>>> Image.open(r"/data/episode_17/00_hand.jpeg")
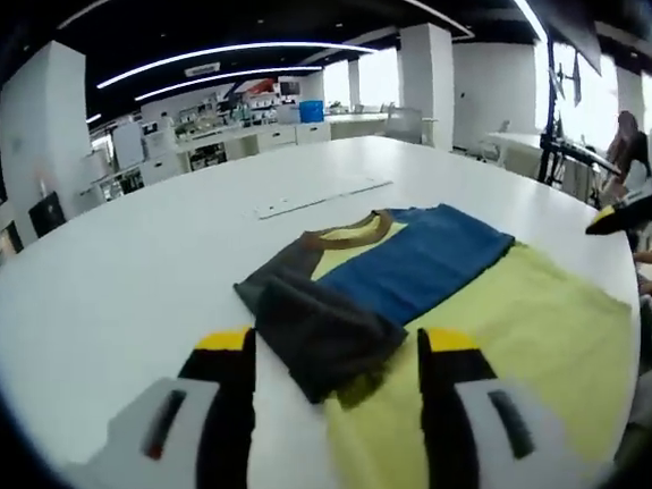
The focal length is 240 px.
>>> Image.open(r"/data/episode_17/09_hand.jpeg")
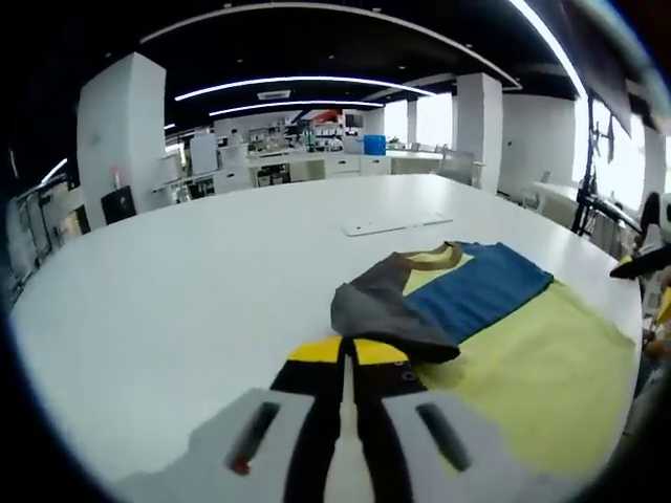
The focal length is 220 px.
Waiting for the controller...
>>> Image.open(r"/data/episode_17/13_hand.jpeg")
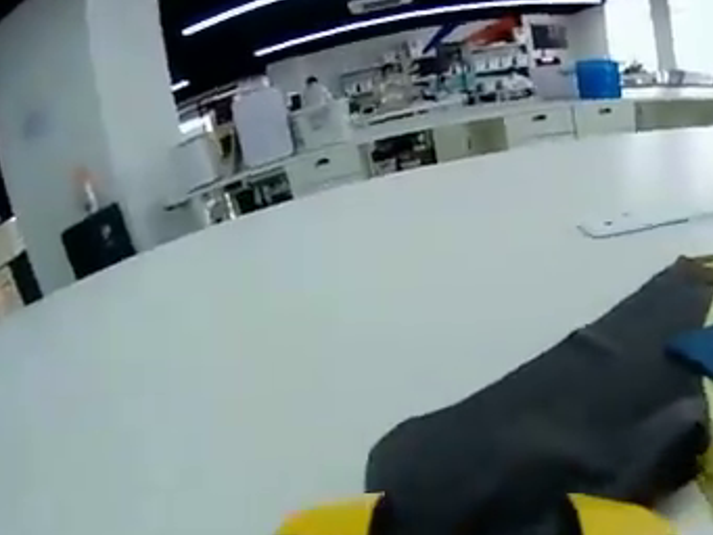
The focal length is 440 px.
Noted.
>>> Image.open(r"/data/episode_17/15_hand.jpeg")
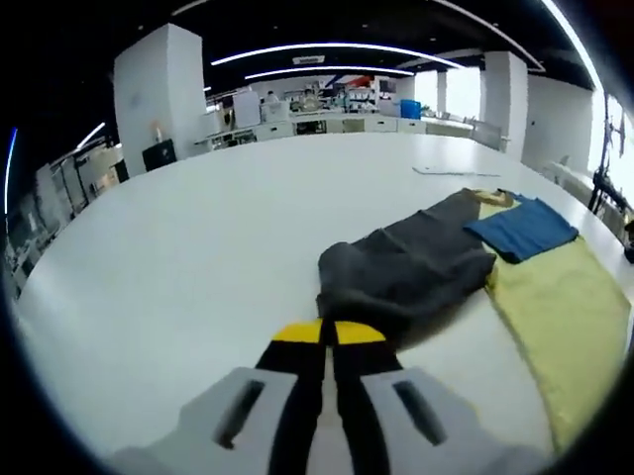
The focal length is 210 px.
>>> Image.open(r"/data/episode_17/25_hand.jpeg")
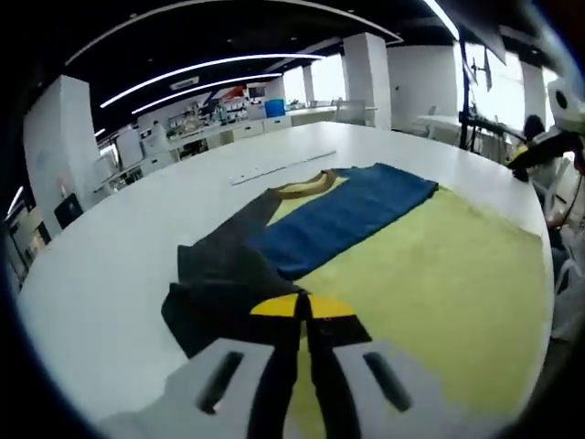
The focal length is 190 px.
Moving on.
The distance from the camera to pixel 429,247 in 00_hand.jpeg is 11.0 inches.
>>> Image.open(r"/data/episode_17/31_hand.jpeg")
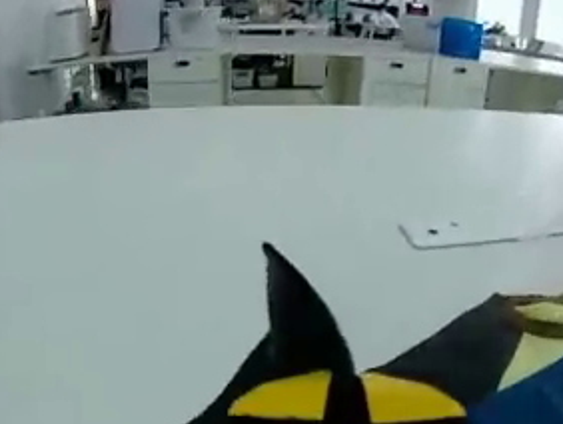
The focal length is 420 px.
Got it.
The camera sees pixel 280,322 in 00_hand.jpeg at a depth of 7.0 inches.
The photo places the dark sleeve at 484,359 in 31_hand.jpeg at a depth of 10.7 inches.
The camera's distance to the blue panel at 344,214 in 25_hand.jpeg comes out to 9.5 inches.
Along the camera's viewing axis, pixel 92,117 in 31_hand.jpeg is 35.8 inches out.
